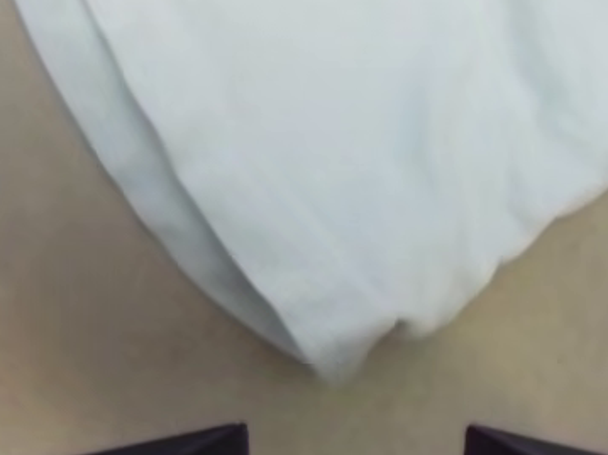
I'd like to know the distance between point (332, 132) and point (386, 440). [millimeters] 96 millimeters
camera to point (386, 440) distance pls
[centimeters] 17.4 centimeters
